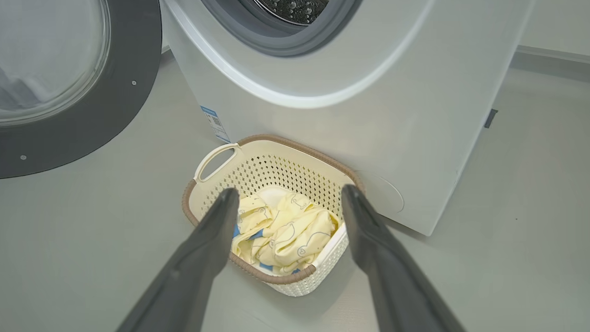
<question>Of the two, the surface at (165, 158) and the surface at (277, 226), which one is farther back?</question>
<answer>The surface at (165, 158)</answer>
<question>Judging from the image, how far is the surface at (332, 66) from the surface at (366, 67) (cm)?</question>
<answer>5.1 centimeters</answer>
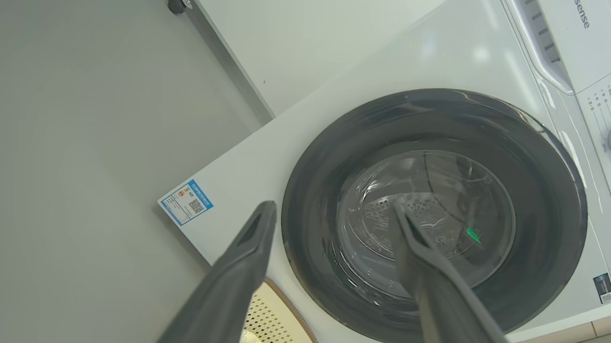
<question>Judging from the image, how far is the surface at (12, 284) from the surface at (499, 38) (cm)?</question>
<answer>75.3 centimeters</answer>
